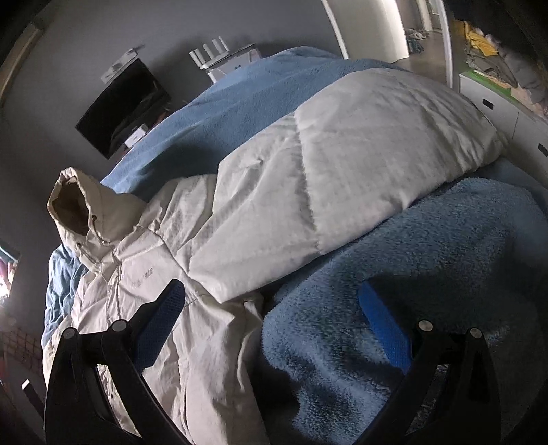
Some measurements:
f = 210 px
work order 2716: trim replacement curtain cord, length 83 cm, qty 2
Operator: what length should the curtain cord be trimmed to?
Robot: 83 cm
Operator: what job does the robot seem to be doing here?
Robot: it looks like it's handling or folding a piece of clothing.
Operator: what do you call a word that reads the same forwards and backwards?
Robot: a palindrome
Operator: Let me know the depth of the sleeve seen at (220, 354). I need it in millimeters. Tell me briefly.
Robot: Its depth is about 122 mm.
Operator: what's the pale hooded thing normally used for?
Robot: wearing on the upper body
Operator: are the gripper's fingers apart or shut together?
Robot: open, fingers apart
